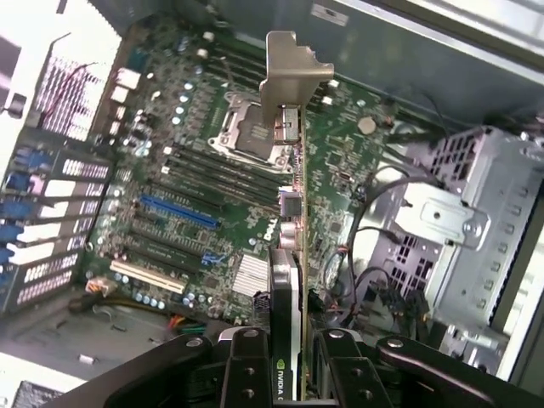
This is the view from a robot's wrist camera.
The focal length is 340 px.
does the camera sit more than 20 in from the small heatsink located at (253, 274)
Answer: no
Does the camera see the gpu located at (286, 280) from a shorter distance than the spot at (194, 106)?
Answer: yes
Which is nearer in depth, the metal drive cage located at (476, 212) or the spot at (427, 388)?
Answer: spot at (427, 388)
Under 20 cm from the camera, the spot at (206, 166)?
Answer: no
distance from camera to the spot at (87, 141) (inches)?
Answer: 13.7
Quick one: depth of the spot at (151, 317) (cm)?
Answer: 37.8
